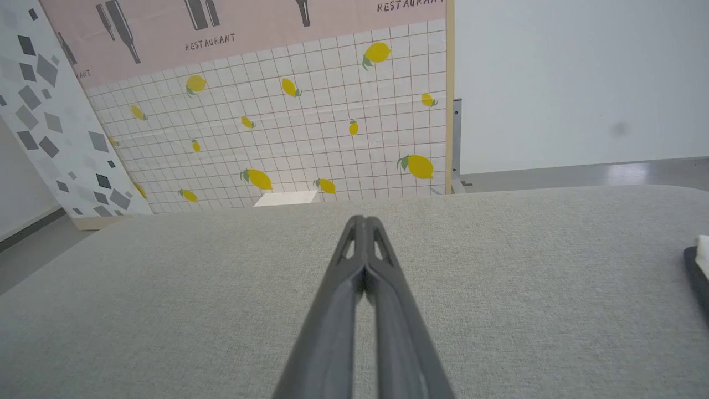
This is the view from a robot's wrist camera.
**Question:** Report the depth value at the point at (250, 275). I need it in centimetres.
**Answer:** 30.0cm

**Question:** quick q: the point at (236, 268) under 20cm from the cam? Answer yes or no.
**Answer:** No

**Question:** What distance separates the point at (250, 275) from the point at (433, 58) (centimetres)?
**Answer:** 71.8cm

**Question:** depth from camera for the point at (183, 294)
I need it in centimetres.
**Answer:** 29.1cm

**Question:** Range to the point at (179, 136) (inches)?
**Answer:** 38.9in

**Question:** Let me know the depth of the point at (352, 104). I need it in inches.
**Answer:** 32.8in

